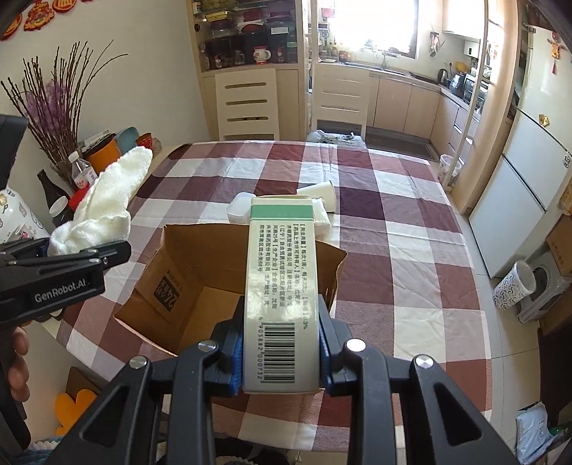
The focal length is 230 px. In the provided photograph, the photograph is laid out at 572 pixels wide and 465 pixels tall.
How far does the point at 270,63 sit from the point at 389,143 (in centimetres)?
164.5

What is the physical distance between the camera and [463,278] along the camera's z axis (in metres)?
0.40

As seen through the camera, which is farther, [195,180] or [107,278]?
[195,180]

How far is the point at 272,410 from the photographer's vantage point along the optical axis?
27.1 centimetres

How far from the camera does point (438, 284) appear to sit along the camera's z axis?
40.1cm

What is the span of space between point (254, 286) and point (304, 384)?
0.05 meters

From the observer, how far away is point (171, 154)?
0.72 m

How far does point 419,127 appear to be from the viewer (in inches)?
90.85

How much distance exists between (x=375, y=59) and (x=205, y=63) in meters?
2.28

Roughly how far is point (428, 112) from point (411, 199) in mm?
2494

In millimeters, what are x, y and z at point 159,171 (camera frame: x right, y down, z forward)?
(-402, -200, 651)

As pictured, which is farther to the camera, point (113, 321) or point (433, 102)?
point (433, 102)

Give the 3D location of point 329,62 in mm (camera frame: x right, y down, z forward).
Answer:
(471, -1806, 1953)

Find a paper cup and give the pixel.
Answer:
[321,195]

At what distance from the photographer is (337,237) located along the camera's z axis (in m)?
0.48

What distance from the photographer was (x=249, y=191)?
57.3 centimetres

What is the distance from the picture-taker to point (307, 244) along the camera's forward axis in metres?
0.10

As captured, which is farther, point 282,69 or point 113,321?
point 282,69

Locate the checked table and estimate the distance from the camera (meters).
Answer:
(400, 235), 0.486 meters
